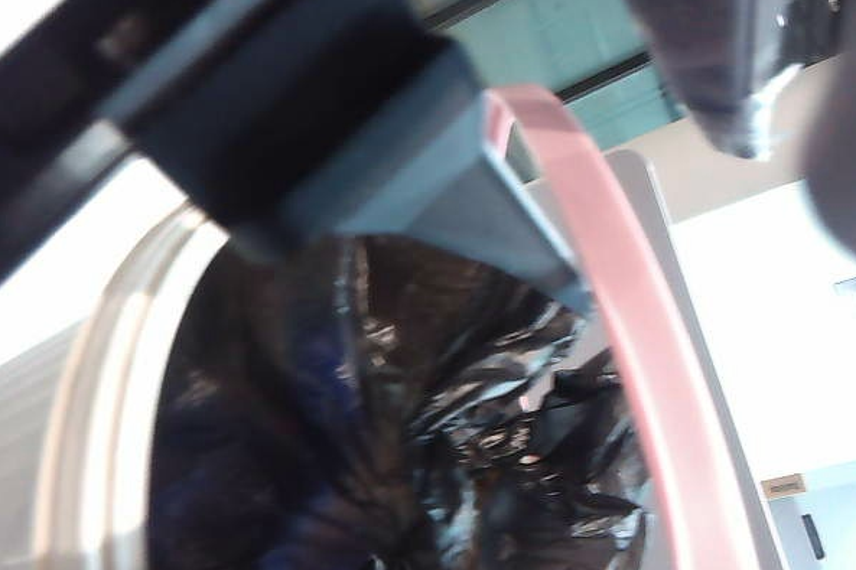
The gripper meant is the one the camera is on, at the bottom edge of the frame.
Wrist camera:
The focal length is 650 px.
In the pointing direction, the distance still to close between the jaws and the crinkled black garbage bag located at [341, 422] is 5 centimeters.
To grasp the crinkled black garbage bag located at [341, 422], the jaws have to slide left.
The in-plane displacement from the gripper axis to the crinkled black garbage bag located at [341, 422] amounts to 2 centimeters to the left and 2 centimeters down.
